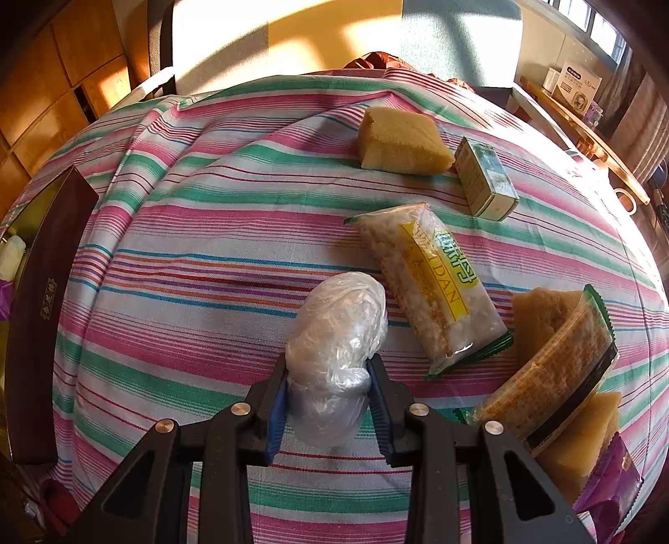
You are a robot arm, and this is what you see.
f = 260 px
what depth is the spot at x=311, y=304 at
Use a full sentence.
Measured from the camera, the spot at x=311, y=304 is 4.3 inches away.
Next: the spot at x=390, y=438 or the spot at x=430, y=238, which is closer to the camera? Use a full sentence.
For the spot at x=390, y=438 versus the spot at x=430, y=238, closer to the camera is the spot at x=390, y=438.
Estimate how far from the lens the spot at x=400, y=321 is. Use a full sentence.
The camera's distance to the spot at x=400, y=321 comes out to 5.3 inches.
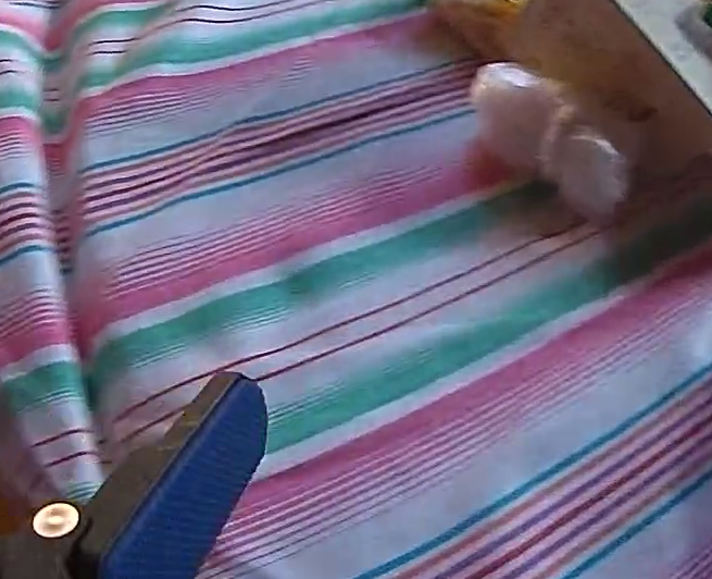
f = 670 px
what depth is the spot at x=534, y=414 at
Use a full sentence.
Measured from the camera, the spot at x=534, y=414 is 8.2 inches away.
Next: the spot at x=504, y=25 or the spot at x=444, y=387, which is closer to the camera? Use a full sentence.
For the spot at x=504, y=25 versus the spot at x=444, y=387, closer to the camera is the spot at x=444, y=387.
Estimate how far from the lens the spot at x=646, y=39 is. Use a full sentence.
The camera's distance to the spot at x=646, y=39 comes out to 8.5 inches.
